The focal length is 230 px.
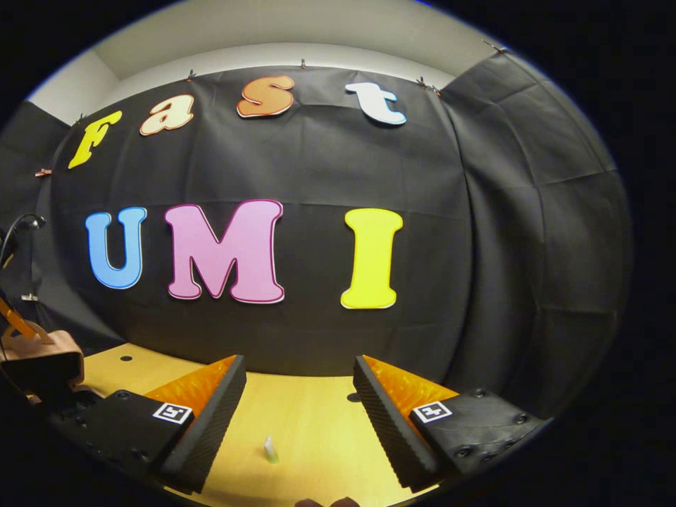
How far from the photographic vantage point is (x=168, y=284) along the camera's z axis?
51.6 cm

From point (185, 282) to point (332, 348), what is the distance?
48.2cm

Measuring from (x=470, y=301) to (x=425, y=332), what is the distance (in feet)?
0.646

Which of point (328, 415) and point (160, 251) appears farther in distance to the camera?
point (160, 251)

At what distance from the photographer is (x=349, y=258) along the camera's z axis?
591 millimetres

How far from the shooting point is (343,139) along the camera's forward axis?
59.0 centimetres

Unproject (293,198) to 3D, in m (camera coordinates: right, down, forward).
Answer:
(-0.111, -0.165, 0.564)

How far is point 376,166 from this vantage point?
1.981 ft

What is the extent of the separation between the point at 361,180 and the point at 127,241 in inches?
29.86

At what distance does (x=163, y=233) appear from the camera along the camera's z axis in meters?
0.503

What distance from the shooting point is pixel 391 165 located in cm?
61.2

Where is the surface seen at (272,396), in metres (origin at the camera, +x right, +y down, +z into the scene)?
(-0.169, 0.472, 0.507)

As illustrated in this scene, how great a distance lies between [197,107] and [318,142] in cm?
47.9

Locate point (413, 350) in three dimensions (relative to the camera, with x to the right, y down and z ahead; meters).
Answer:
(0.261, 0.348, 0.640)

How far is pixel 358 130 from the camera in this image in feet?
1.964

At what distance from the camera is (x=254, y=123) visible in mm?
546

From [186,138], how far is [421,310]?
958 millimetres

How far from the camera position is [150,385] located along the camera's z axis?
390mm

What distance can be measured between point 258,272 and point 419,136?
2.352 ft

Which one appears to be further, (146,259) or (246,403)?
(146,259)

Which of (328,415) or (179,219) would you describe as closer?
(328,415)
